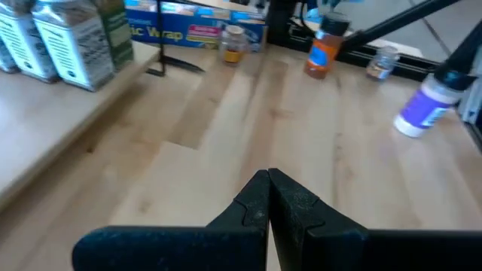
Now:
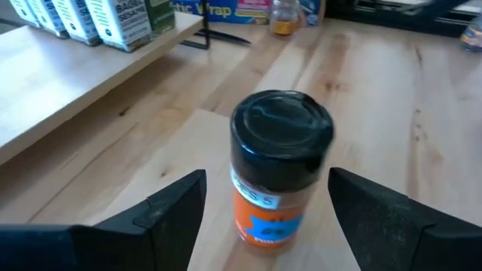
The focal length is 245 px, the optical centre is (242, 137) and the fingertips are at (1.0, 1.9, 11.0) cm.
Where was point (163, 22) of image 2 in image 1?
[124, 59]
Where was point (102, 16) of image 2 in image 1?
[66, 60]
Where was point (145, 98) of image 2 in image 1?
[111, 132]
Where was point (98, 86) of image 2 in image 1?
[68, 133]
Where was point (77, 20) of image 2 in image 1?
[34, 61]
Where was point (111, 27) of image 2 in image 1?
[76, 70]
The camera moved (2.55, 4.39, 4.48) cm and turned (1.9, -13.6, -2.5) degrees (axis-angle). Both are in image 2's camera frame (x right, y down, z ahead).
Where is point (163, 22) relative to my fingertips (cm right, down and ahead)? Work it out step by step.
Same point in image 1: (124, 59)
Lens distortion: small
Corrected for the turn = (124, 59) rotated by (-1.9, 13.6, 2.5) degrees = (193, 70)
Shift in y = 70 - 22 = 48 px
Pixels from centre = 70 - 137 = -67 px
Depth = (focal length * move down - pixels from centre * move ahead) / shift = (245 * 4.39 - (-67) * 4.48) / 48 = (1075.55 - (-300.16)) / 48 = 1375.71 / 48 = 28.7 cm
Right of the camera = (x - centre x) * depth / focal length = (163 - 242) * 28.7 / 245 = -9.3 cm
Down from the camera = (y - centre y) * depth / focal length = (22 - 137) * 28.7 / 245 = -13.5 cm
From the fingertips = (right, down, depth) - fingertips = (-9.3, -13.5, 28.7) - (1.0, 1.9, 11.0) = (-10.3, -15.4, 17.7) cm
Between the fingers? no
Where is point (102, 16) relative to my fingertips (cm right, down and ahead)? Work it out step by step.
Same point in image 1: (66, 60)
Lens distortion: small
Corrected for the turn = (66, 60) rotated by (-1.9, 13.6, 2.5) degrees = (146, 72)
Shift in y = 72 - 16 = 56 px
Pixels from centre = 72 - 137 = -65 px
Depth = (focal length * move down - pixels from centre * move ahead) / shift = (245 * 4.39 - (-65) * 4.48) / 56 = (1075.55 - (-291.2)) / 56 = 1366.75 / 56 = 24.4 cm
Right of the camera: about -14.1 cm
Down from the camera: about -12.2 cm
From the fingertips = (right, down, depth) - fingertips = (-14.1, -12.2, 24.4) - (1.0, 1.9, 11.0) = (-15.1, -14.1, 13.4) cm
Between the fingers? no
